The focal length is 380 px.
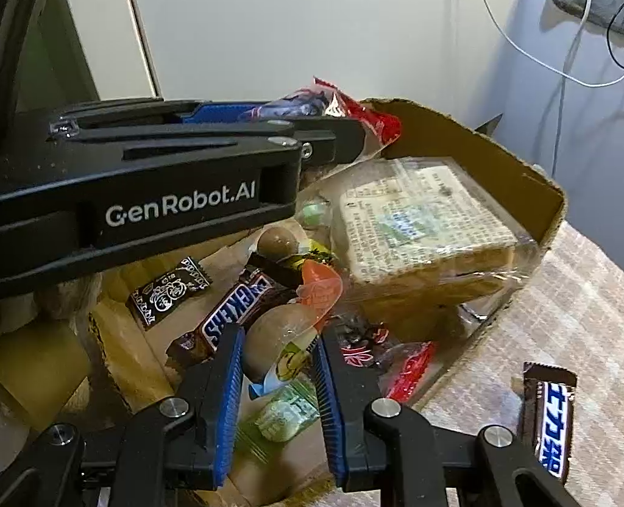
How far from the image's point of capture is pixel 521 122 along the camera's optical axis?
61.1 cm

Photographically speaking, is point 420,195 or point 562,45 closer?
point 420,195

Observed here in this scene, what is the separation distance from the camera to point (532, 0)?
44.4 cm

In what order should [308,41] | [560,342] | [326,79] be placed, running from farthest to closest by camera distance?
[326,79] > [308,41] > [560,342]

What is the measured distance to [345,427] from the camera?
0.245ft

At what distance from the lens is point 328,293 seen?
0.378ft

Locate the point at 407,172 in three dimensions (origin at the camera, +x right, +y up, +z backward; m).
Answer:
(0.059, 0.049, -0.222)

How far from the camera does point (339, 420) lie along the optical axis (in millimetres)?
78

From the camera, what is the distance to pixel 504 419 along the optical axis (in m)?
0.173

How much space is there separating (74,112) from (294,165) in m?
0.088

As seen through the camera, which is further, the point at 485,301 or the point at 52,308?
the point at 485,301

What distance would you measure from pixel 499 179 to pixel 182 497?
0.271 m

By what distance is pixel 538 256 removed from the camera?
16.1 cm

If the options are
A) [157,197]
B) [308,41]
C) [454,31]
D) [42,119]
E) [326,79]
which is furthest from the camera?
[454,31]

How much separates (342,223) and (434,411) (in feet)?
0.376

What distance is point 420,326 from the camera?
6.89 inches

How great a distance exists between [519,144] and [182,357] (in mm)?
714

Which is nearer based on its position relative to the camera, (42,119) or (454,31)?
(42,119)

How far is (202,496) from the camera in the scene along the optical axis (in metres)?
0.103

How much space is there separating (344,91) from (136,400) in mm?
322

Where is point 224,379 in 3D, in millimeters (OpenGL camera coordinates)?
(-21, -32, -89)

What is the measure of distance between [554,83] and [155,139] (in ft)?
2.257

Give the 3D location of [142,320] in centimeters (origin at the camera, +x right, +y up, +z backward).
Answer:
(-10.1, -4.1, -20.7)
